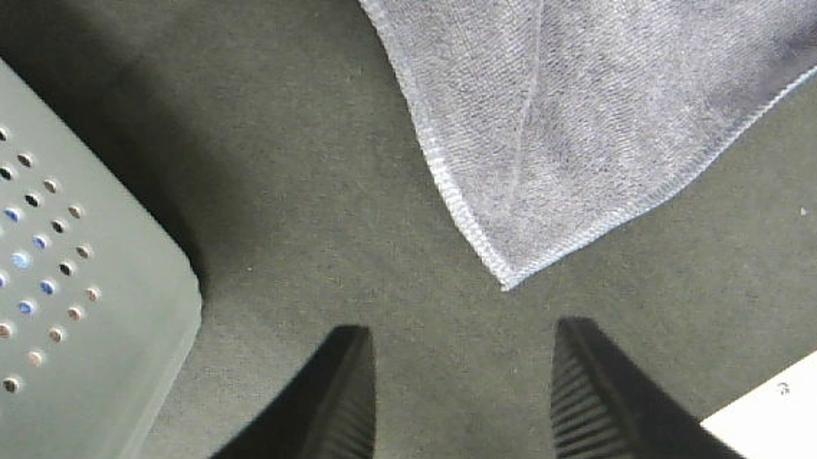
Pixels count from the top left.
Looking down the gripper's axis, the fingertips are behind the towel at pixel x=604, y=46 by 132 mm.
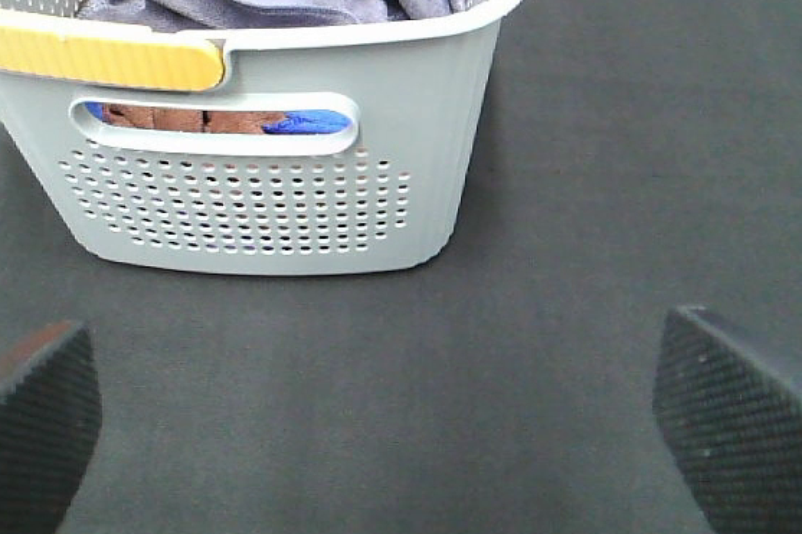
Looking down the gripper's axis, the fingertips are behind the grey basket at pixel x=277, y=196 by 218 mm.
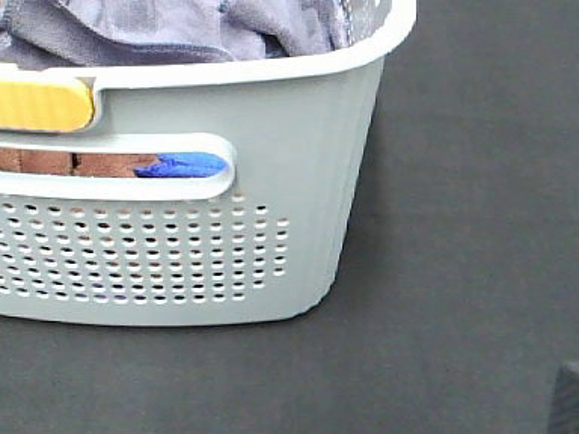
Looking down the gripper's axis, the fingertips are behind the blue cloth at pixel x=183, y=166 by 282 mm.
